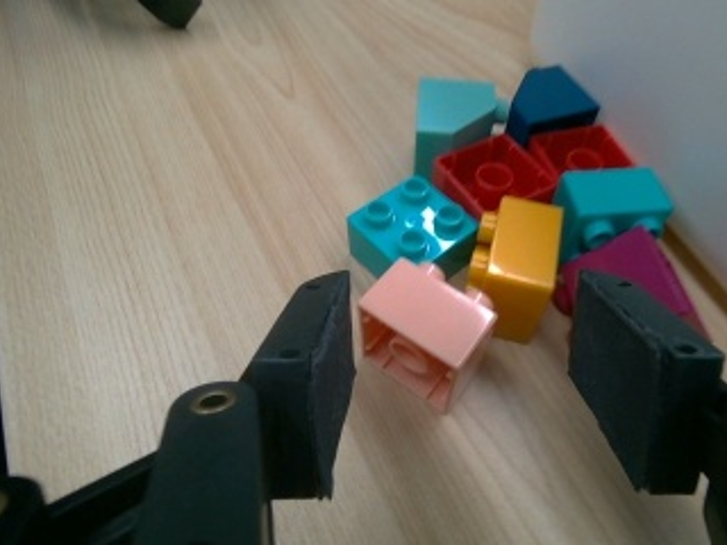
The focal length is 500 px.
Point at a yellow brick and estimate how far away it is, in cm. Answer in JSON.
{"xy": [519, 264], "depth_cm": 13.7}
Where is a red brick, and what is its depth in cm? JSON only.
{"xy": [496, 173], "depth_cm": 17.5}
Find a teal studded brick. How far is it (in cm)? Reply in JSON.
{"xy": [414, 228], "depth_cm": 15.4}
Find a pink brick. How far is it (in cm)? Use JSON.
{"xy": [428, 332], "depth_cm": 12.5}
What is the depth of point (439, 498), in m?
0.13
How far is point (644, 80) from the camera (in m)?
0.17
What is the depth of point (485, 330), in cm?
12.6
